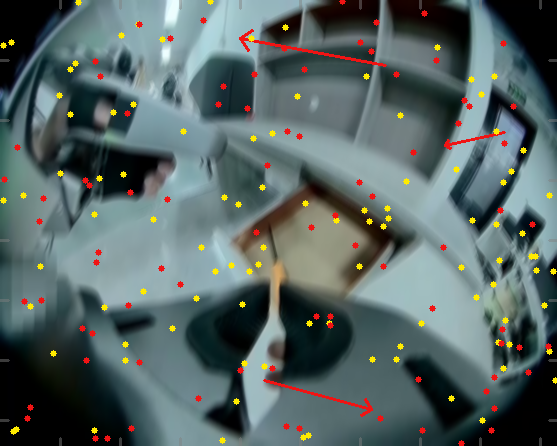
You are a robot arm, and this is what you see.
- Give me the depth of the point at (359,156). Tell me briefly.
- The camera is 21.5 cm from the point at (359,156).
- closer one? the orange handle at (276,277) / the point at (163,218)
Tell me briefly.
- The orange handle at (276,277) is the nearer one.
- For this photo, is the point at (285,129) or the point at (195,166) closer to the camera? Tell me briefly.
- Should be the point at (285,129).
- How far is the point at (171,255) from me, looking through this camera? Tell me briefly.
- The depth is 79.4 cm.
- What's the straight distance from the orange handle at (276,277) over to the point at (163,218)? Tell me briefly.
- Close to 97.7 cm.
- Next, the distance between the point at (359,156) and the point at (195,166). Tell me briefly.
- Straight line: 137.0 cm.
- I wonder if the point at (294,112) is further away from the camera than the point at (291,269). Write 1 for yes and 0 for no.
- 1
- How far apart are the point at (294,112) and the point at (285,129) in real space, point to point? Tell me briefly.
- That's roughly 38.3 cm.
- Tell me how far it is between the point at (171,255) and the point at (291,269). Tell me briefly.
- I'd say 99.2 cm.
